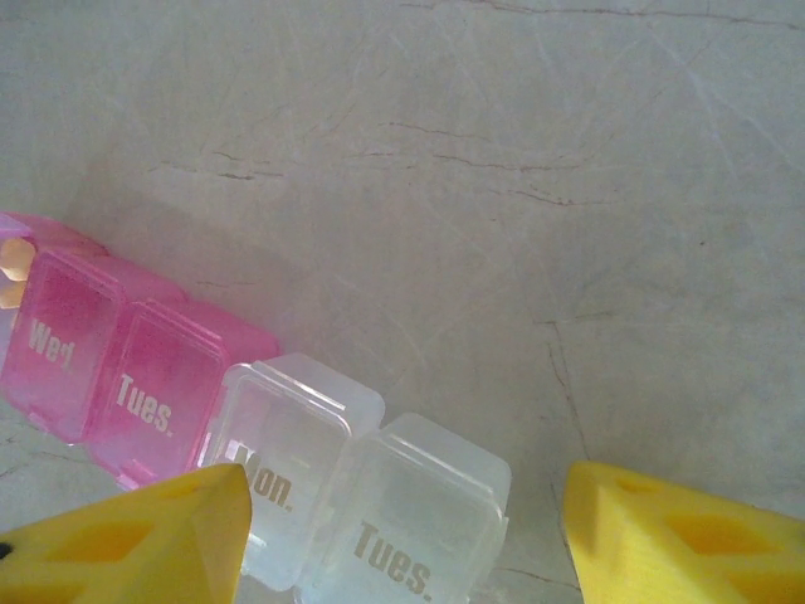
[request] Would you need to subtract from the pill organiser at column 160, row 403's x-coordinate to reach the centre's x? Return JSON.
[reply] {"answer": "no"}
[request] Would turning the camera right reduce the error in centring the pill organiser at column 160, row 403? Return JSON.
[reply] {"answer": "no"}
